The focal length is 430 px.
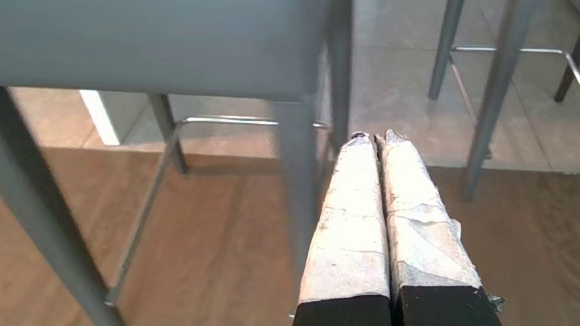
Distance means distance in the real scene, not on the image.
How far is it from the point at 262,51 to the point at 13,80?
23.4 cm

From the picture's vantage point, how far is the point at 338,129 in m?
0.911

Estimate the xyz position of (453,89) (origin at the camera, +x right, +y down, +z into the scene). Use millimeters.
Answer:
(521, -234, 1315)

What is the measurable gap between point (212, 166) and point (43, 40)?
742 millimetres

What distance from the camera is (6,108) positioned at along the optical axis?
49.1 cm

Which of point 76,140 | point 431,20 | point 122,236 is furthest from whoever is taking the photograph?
point 431,20

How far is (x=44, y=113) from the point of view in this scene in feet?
4.282

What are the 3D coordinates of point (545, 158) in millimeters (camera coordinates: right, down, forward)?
(680, -14, 1071)

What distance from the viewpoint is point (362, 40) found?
5.190ft

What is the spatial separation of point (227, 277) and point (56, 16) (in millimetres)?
629

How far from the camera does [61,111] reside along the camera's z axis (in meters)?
1.307

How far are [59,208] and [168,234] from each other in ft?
1.279

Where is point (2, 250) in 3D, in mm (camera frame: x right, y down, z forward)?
(-596, 183, 962)

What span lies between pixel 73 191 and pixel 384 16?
4.140 feet

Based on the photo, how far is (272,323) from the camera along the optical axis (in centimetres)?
80.5

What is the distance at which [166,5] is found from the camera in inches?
13.09

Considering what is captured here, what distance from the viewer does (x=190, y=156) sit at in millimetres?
1135

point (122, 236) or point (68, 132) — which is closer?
point (122, 236)

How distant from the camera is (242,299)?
845 mm

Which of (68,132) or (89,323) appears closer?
(89,323)

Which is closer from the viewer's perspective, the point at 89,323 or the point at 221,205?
the point at 89,323

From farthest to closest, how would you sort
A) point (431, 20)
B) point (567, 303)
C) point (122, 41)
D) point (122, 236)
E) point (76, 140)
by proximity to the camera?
point (431, 20) → point (76, 140) → point (122, 236) → point (567, 303) → point (122, 41)

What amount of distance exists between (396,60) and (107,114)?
0.911 metres
